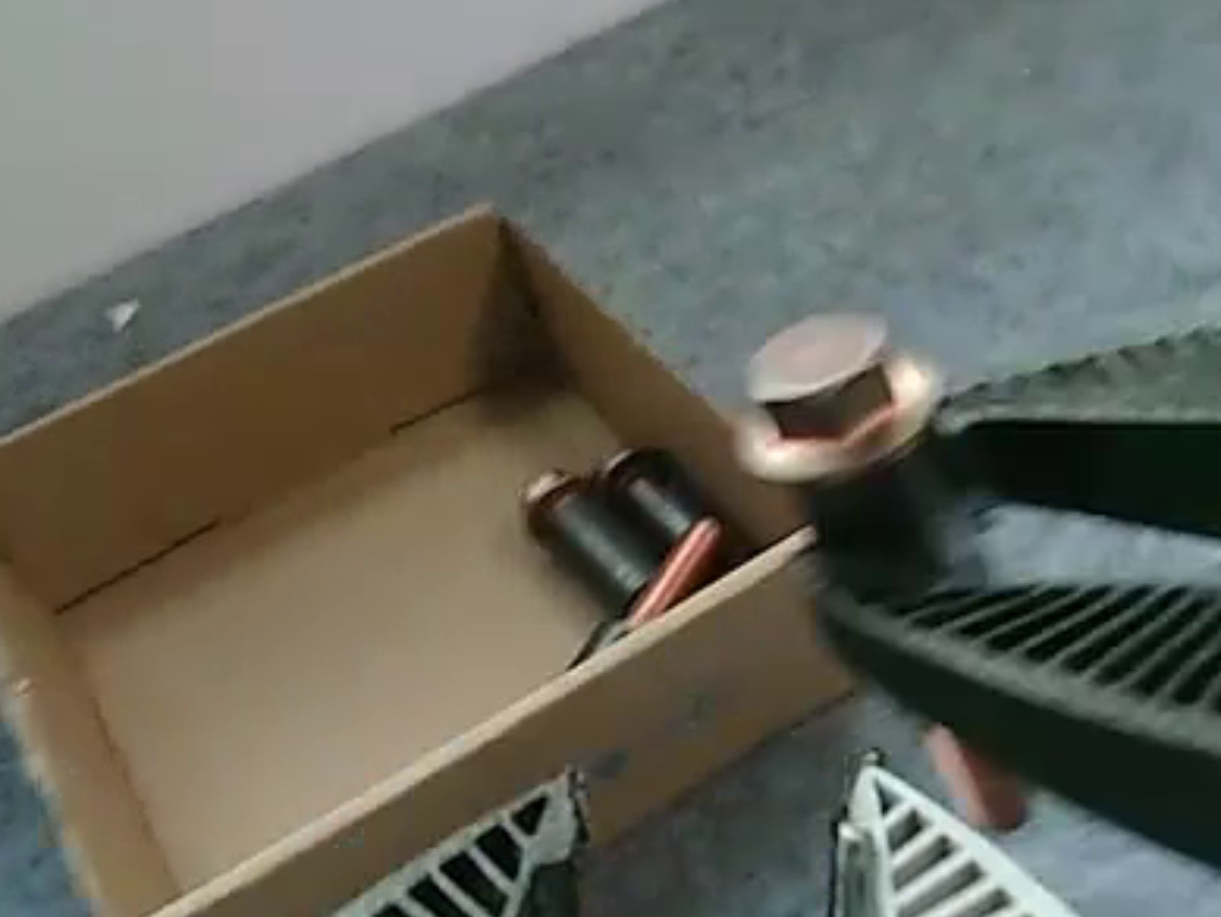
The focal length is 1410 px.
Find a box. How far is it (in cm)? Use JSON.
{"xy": [277, 626], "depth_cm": 34.7}
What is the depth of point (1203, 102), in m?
0.42
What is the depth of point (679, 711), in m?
0.28
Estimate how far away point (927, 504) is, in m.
0.15
